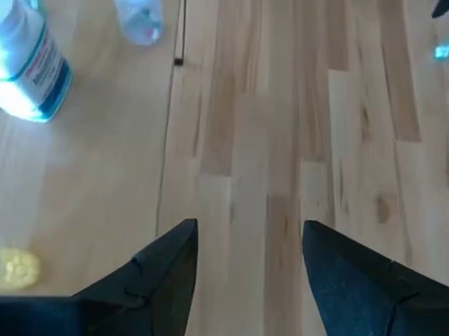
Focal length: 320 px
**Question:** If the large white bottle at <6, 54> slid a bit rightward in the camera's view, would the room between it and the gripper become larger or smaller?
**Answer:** Smaller

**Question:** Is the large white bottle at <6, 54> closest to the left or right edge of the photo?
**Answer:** Left

